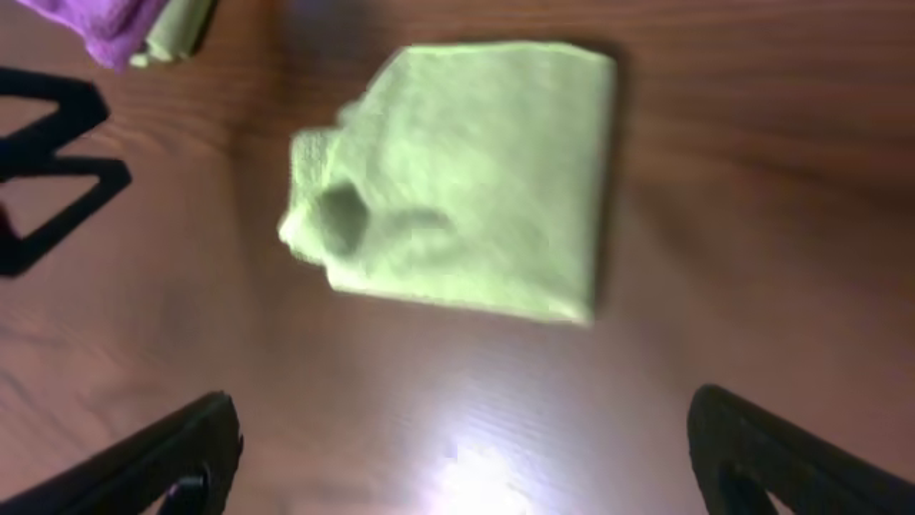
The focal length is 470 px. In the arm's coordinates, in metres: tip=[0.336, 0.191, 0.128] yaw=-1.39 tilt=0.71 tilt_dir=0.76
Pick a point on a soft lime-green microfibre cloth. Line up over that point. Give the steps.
Soft lime-green microfibre cloth: pixel (443, 215)
Where the gripper would land: (580, 370)
Offset right in the image: about -0.054 m
Offset up in the image: about 0.071 m
Image right, in the arm's axes = (cos(yaw), sin(yaw)) = (cos(-1.39), sin(-1.39)) = (0.180, -0.984)
Image up, in the arm's axes = (-sin(yaw), cos(yaw)) = (0.984, 0.180)
Move = offset right * image right + offset up * image up = -0.054 * (0.180, -0.984) + 0.071 * (0.984, 0.180) = (0.060, 0.066) m
New position = tip + move = (0.336, 0.191) + (0.060, 0.066) = (0.396, 0.257) m
Distance to move = sqrt(0.060^2 + 0.066^2) = 0.089 m
Already lined up (within 0.02 m)? 0.089 >= 0.02, so no
